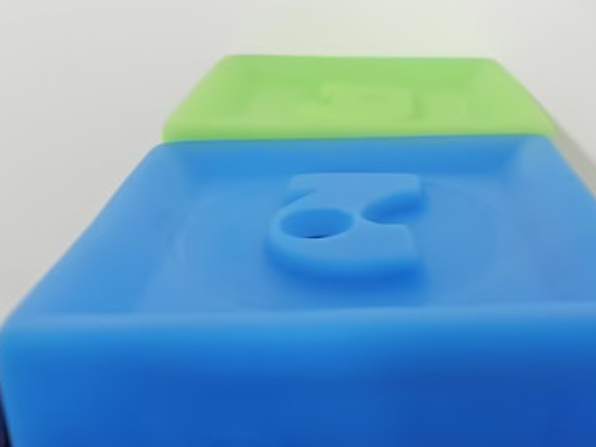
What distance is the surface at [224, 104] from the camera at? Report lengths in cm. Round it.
13 centimetres

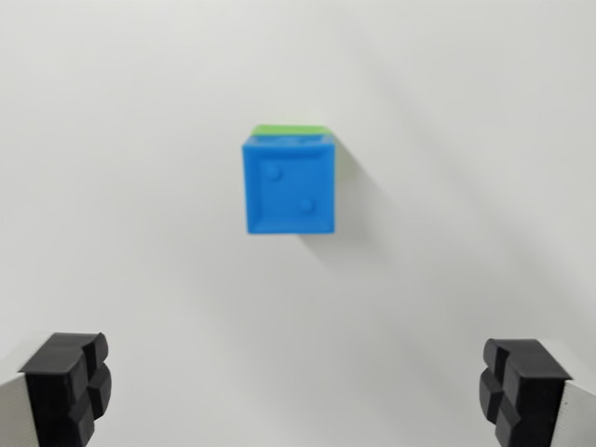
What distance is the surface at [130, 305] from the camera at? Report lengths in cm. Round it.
41 centimetres

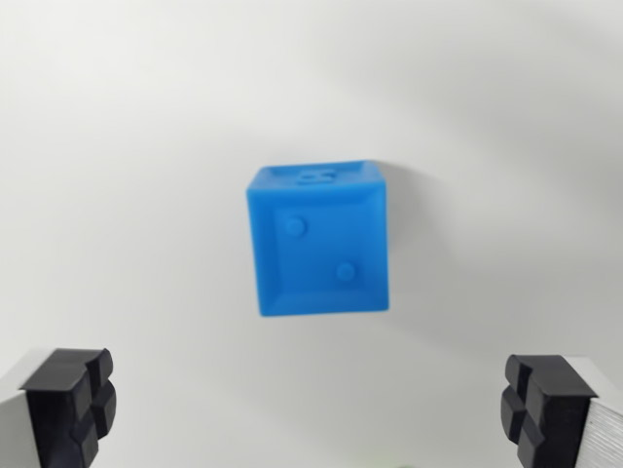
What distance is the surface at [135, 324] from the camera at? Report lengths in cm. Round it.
26 centimetres

